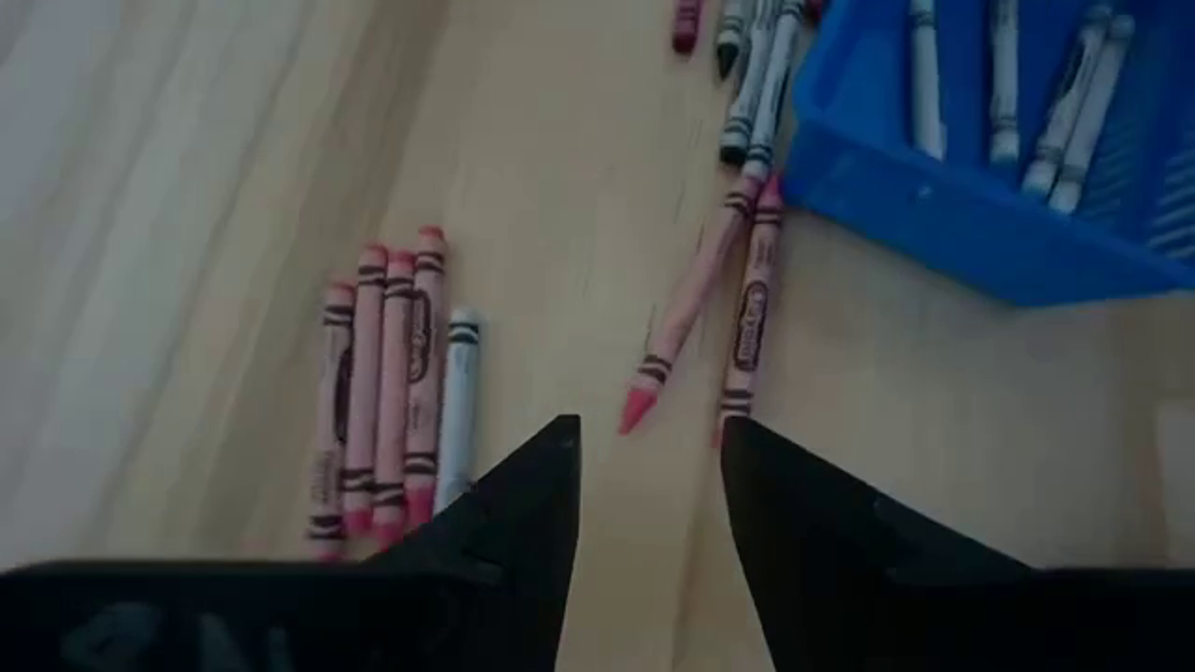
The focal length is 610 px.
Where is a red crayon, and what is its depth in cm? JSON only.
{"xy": [370, 264], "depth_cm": 18.5}
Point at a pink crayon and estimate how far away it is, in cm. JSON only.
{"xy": [691, 295], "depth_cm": 18.4}
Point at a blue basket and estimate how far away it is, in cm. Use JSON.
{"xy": [947, 211], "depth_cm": 15.7}
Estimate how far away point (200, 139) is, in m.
0.203
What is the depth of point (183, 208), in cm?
19.6
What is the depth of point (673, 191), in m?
0.201
